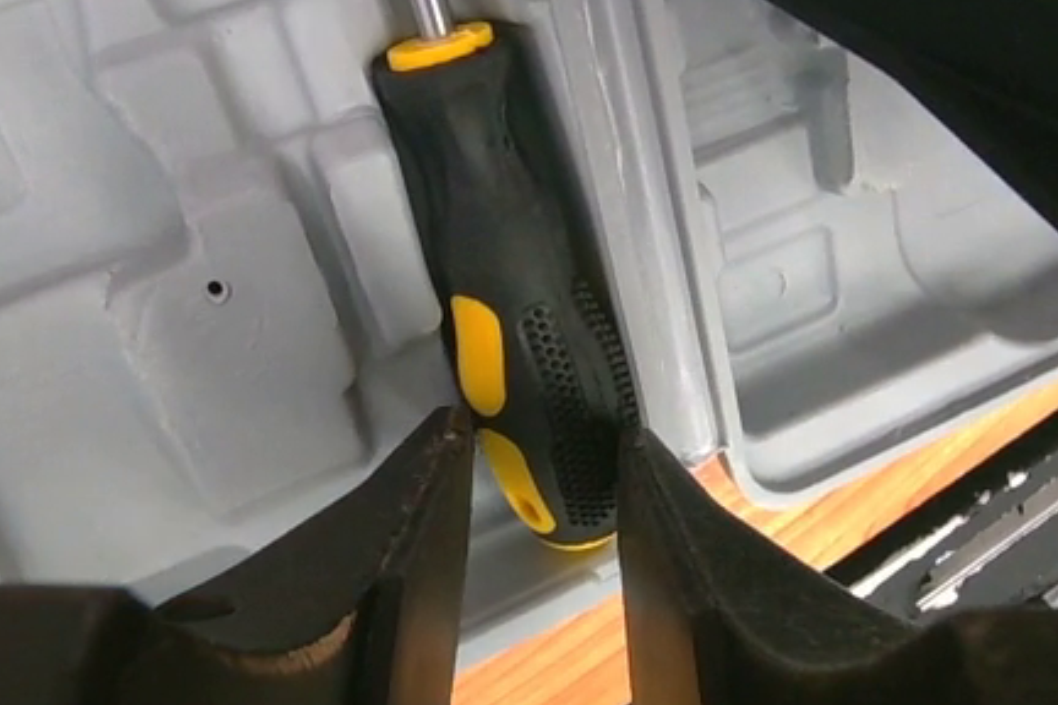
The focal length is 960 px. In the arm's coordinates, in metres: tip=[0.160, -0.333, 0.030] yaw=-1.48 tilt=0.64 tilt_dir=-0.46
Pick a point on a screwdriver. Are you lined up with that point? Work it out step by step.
Screwdriver: pixel (537, 353)
Going straight down, the gripper lands at: (539, 438)
Gap right in the image ≈ -0.003 m
Gap up in the image ≈ 0.016 m
Image right, in the arm's axes = (cos(yaw), sin(yaw)) = (cos(-1.48), sin(-1.48)) = (0.091, -0.996)
Image up, in the arm's axes = (-sin(yaw), cos(yaw)) = (0.996, 0.091)
Move = gap right × image right + gap up × image up = -0.003 × (0.091, -0.996) + 0.016 × (0.996, 0.091) = (0.016, 0.004) m
New position = tip + move = (0.160, -0.333) + (0.016, 0.004) = (0.176, -0.329) m
Distance to move = √(0.016² + 0.004²) = 0.016 m
Lined up (within 0.02 m)? 0.016 < 0.02, so yes
